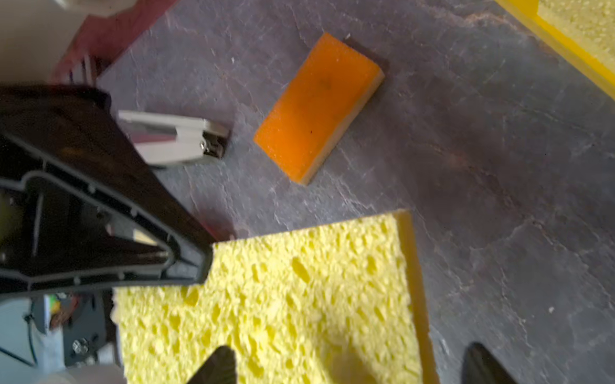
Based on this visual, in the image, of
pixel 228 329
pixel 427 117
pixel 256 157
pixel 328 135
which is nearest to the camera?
pixel 228 329

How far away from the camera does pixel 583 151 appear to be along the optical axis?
0.690 feet

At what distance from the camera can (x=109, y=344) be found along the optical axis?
393 millimetres

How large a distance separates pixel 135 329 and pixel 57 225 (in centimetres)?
4.8

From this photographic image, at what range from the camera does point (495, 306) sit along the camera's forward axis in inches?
8.70

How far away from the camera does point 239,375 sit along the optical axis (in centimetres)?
12.4

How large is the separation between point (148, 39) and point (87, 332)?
1.146ft

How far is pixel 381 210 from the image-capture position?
0.275 m

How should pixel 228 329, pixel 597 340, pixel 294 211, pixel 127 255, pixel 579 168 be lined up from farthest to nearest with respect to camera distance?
pixel 294 211 > pixel 579 168 > pixel 597 340 > pixel 127 255 > pixel 228 329

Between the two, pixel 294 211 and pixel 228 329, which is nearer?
pixel 228 329

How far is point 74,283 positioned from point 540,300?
24.1cm

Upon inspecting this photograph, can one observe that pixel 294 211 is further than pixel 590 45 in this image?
Yes

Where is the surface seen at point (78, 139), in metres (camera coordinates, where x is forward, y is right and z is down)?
(0.138, -0.083, -0.018)

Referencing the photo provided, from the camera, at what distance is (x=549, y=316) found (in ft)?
0.671

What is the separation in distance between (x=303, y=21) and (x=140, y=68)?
25.7cm

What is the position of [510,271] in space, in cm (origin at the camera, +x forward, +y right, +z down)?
(22.0, 13.3, 4.8)

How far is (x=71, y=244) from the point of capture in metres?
0.155

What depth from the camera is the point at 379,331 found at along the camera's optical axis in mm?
102

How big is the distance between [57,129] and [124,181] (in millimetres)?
28

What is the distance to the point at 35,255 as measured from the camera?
143 millimetres

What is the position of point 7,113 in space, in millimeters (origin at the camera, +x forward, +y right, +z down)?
(129, -100, -25)

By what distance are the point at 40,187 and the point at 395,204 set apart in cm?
21.2

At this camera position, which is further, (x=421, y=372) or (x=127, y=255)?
(x=127, y=255)
